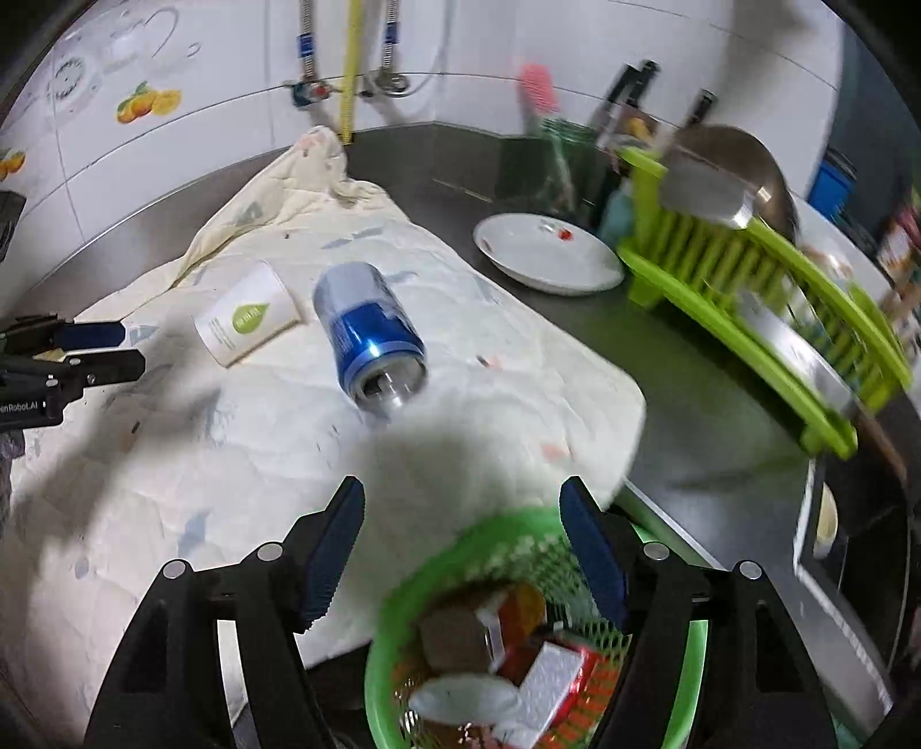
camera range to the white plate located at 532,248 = 0.434 m
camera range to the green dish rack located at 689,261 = 0.301 m
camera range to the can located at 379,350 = 0.214 m
